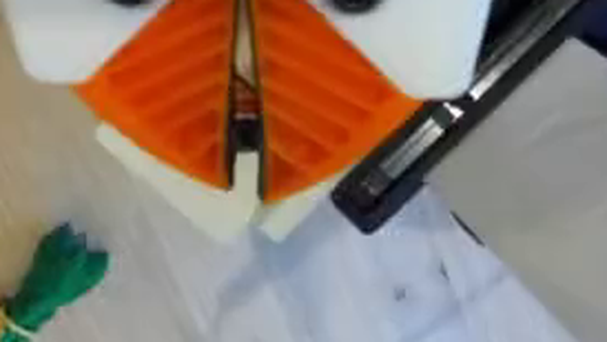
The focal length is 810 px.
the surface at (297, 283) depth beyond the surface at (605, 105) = 224 millimeters
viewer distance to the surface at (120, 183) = 407 millimeters
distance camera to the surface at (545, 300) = 203 millimeters
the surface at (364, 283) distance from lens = 442 millimeters
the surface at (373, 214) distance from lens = 234 millimeters
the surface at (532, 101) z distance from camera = 224 millimeters
